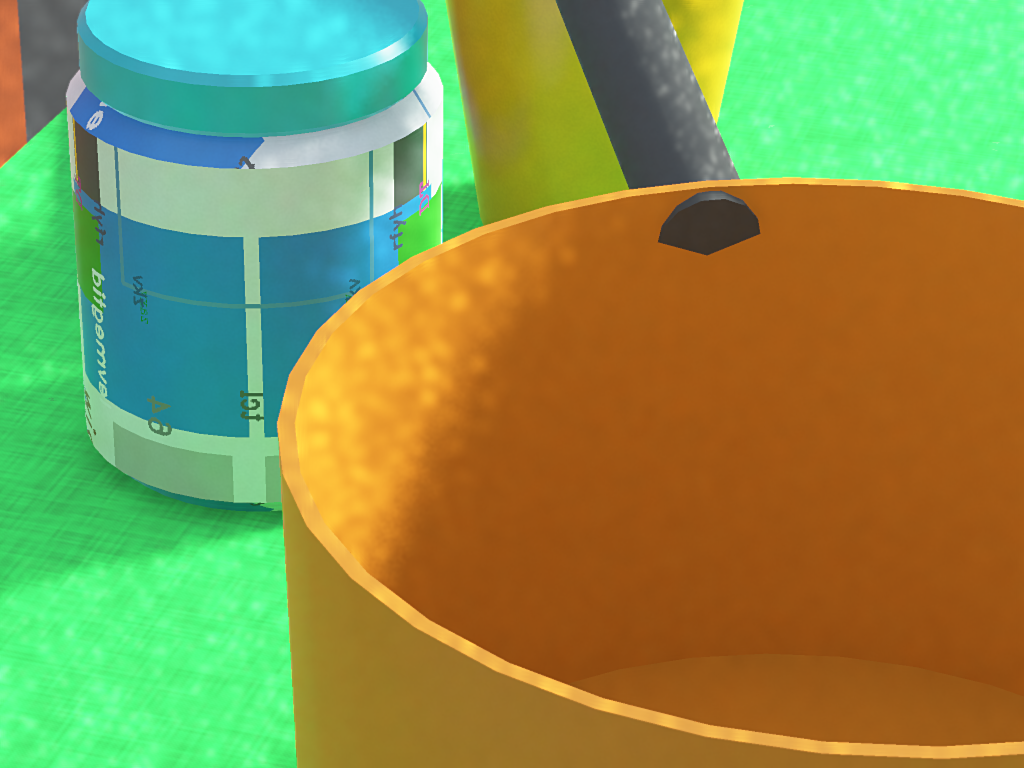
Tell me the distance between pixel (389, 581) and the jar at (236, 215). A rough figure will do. Pixel (389, 581) and the jar at (236, 215) sit about 0.12 metres from each other.
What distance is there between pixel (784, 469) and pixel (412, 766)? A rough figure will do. distance from pixel (784, 469) to pixel (412, 766) is roughly 0.18 metres
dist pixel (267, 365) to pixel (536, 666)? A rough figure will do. distance from pixel (267, 365) to pixel (536, 666) is roughly 0.10 metres
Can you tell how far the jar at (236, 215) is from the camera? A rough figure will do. From where the picture was taken, the jar at (236, 215) is about 0.69 metres away.
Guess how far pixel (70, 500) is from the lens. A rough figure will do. The picture puts pixel (70, 500) at a depth of 0.73 metres.
